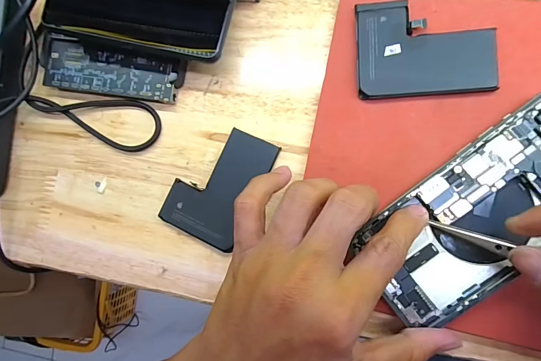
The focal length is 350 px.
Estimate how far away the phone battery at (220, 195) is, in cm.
23.0
